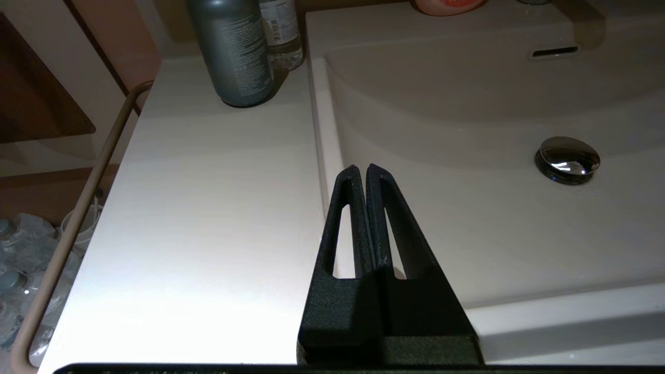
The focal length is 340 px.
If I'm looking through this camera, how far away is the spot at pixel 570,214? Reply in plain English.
38.4 cm.

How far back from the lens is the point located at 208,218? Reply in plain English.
Estimated at 32.9 cm.

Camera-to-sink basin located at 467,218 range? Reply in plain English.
Close to 38.2 cm.

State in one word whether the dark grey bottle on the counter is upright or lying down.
Upright

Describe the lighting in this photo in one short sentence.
The lighting is uneven, with a bright patch on the white counter and dimmer surroundings.

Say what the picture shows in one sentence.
A black two-fingered gripper points over a white counter beside a white sink, with bottles standing at the back of the counter.

